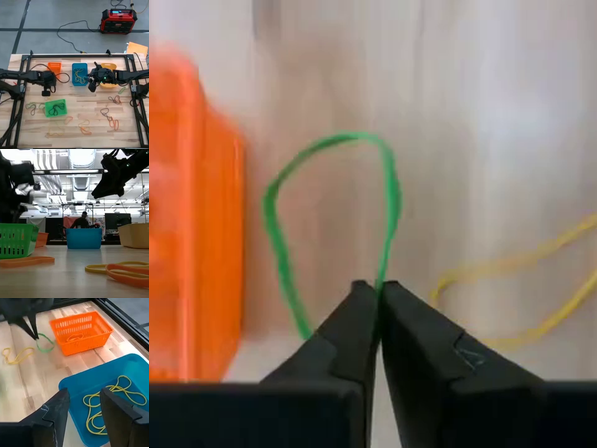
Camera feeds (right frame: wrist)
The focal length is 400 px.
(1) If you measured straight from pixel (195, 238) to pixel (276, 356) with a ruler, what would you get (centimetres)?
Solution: Roughly 7.5cm
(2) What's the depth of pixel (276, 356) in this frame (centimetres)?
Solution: Roughly 16.1cm
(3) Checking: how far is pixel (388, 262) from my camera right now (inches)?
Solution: Roughly 5.9in
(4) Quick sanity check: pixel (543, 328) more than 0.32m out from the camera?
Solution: No
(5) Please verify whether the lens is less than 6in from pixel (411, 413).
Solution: Yes
